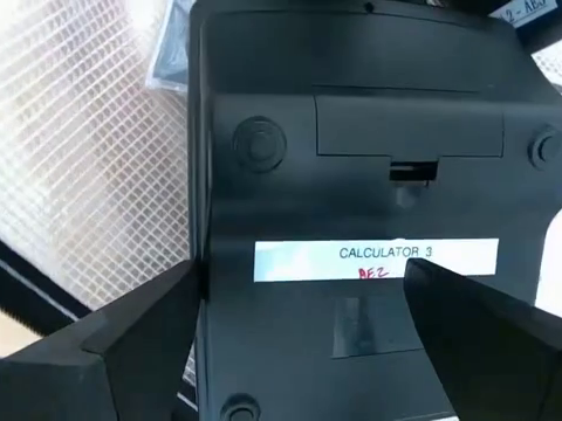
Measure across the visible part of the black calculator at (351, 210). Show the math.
Actual size ≈ 10.7 cm
Opposite edges: (191, 210), (559, 210)
Size in the image = 559 - 191 = 368 px
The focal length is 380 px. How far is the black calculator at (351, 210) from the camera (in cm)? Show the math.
Depth = focal length × actual size / size in the image = 380 × 10.7 / 368 = 11.0 cm
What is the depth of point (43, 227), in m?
0.123
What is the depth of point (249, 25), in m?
0.102
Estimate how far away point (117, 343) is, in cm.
6.0
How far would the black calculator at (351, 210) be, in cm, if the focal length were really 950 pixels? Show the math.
Depth = focal length × actual size / size in the image = 950 × 10.7 / 368 = 27.6 cm
